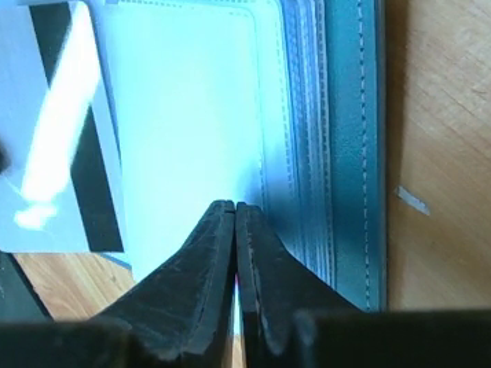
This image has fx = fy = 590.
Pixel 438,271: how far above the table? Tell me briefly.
Relative to the table, the height of pixel 438,271 is 0.000 metres.
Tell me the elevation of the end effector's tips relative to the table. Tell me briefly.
To bring its tips level with the table, the hand must descend 0.018 metres.
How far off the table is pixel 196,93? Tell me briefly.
Measured up from the table, pixel 196,93 is at 0.016 metres.
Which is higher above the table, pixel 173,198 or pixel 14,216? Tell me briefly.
The one that's higher is pixel 14,216.
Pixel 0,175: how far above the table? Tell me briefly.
Measured up from the table, pixel 0,175 is at 0.039 metres.
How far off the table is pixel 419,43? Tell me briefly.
Pixel 419,43 is 0.000 metres above the table.
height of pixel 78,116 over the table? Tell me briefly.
Measured up from the table, pixel 78,116 is at 0.025 metres.
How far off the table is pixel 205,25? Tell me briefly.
Measured up from the table, pixel 205,25 is at 0.016 metres.
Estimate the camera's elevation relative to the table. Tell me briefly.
The lens's height over the table is 0.107 metres.
